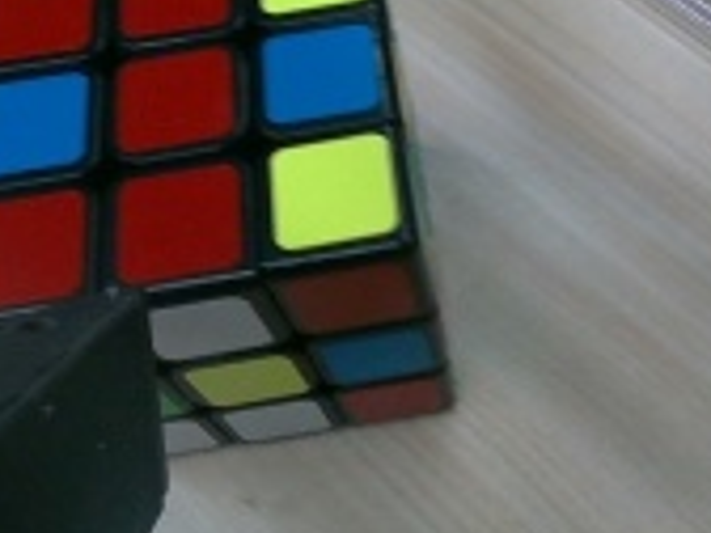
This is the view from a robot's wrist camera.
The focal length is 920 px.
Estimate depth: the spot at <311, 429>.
Approximately 15.5 centimeters.
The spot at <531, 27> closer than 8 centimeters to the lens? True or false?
False.
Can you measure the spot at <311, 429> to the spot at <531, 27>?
Looks like 9.6 centimeters.
